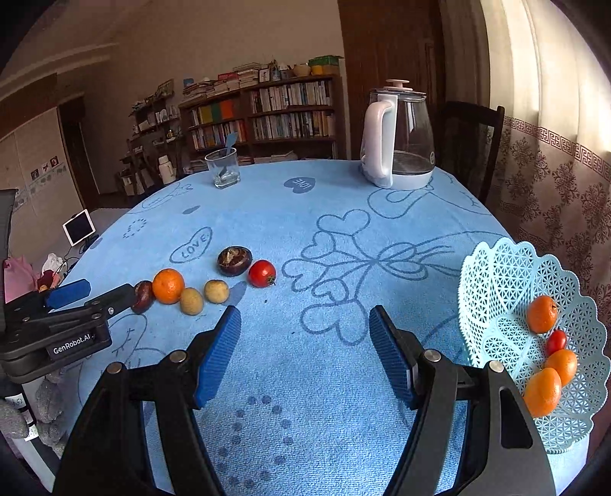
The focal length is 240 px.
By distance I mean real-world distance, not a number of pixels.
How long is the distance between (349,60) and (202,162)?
1739 millimetres

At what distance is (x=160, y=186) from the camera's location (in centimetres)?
180.5

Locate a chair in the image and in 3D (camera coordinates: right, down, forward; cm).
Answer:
[472, 141], at (86.3, -55.2, 87.1)

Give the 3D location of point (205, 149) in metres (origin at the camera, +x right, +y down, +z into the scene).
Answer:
(-1.025, -1.056, 2.164)

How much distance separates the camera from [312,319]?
207 mm

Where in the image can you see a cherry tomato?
(556, 342)

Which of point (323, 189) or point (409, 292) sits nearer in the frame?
point (409, 292)

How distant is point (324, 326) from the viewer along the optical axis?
199 millimetres

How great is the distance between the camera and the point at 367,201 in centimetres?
36.2

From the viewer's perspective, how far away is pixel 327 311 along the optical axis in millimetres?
211

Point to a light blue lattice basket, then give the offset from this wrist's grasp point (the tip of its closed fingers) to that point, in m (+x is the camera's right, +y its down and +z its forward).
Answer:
(497, 290), offset (0.197, 0.005, 0.047)

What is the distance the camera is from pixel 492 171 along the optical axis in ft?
2.621

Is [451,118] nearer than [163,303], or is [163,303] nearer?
[163,303]

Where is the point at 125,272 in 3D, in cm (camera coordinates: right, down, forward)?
(-27.2, 3.4, 28.4)

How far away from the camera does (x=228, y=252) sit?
0.847ft

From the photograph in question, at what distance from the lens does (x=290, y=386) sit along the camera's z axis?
0.157 meters

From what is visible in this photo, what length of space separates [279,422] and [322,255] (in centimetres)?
18.7

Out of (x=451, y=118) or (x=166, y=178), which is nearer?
(x=451, y=118)

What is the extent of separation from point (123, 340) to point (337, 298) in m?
0.243

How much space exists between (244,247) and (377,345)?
0.238 m
